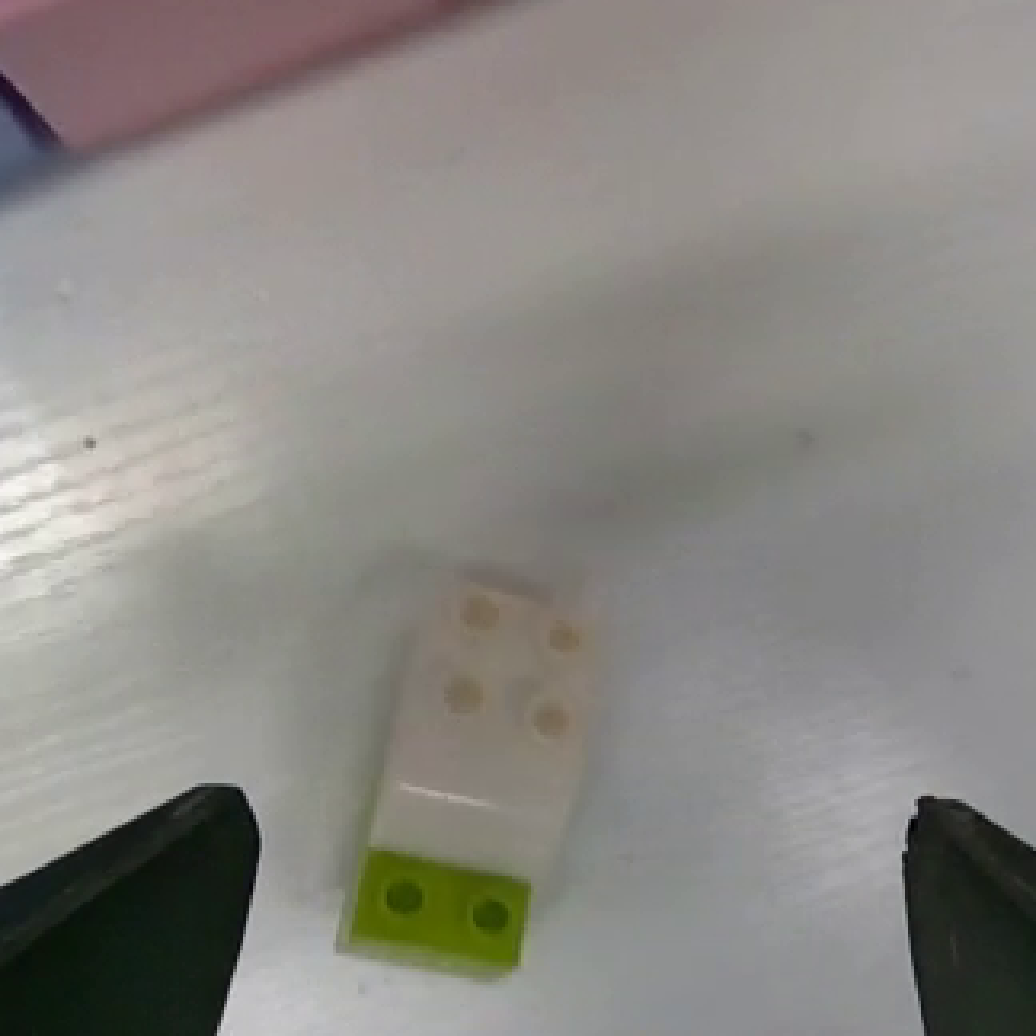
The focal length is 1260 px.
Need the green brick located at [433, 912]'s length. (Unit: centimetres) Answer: 3.2
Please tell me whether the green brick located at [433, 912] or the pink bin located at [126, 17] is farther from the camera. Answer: green brick
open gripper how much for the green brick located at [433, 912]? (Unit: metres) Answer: 0.017
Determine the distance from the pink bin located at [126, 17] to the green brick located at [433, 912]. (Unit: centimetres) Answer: 14.6
